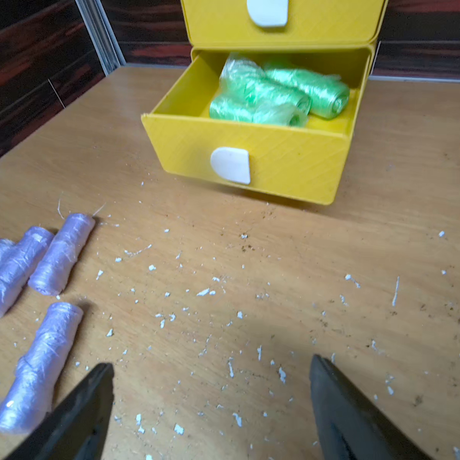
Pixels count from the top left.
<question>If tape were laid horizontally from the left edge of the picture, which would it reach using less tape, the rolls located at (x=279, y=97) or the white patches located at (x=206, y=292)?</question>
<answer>The white patches.</answer>
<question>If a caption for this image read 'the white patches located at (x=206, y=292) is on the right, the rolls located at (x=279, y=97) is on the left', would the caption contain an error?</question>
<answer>Yes.</answer>
